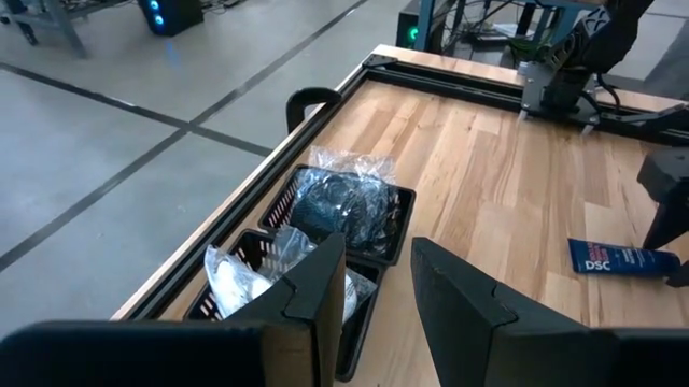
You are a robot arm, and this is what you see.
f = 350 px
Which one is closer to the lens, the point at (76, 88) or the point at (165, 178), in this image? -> the point at (165, 178)
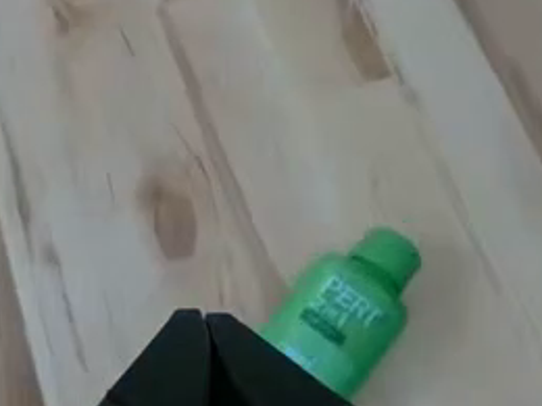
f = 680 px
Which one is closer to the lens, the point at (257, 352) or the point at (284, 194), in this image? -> the point at (257, 352)
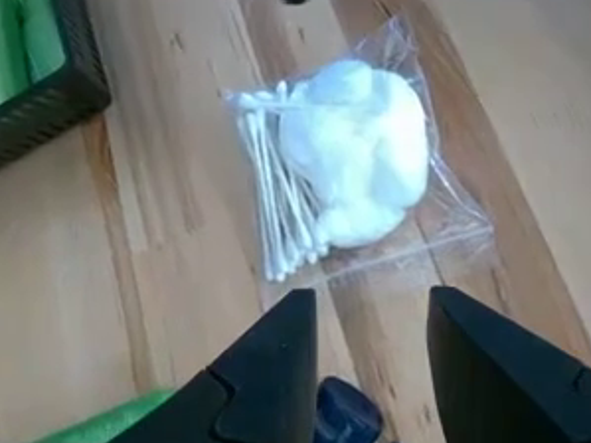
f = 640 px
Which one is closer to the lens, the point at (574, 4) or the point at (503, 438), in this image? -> the point at (503, 438)
